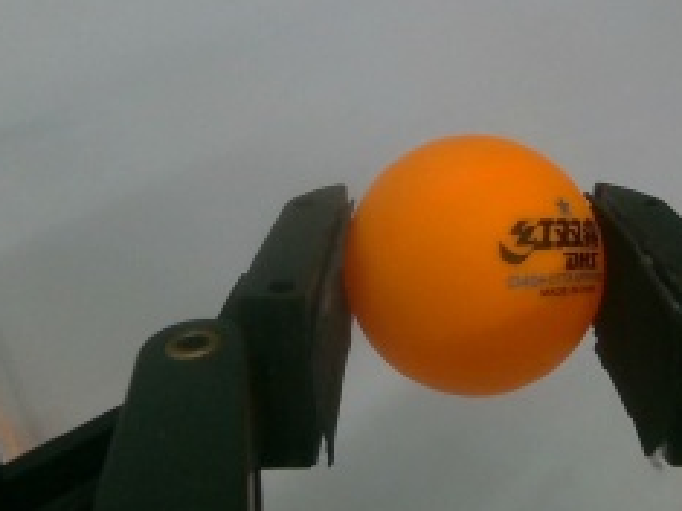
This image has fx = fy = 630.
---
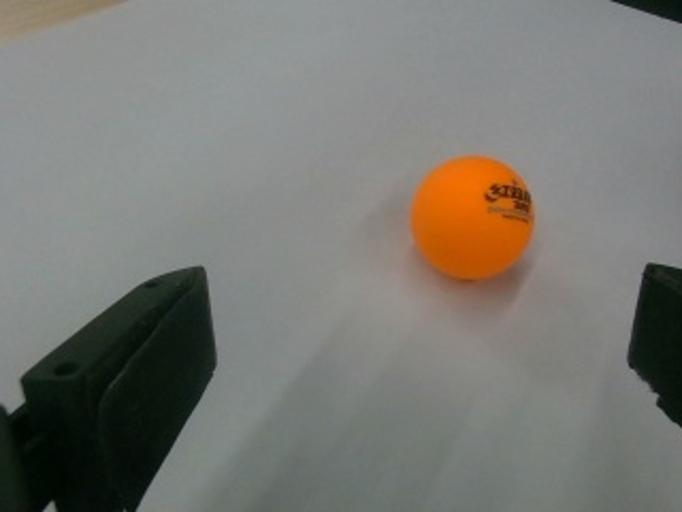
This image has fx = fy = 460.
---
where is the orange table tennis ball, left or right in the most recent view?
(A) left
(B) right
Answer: B
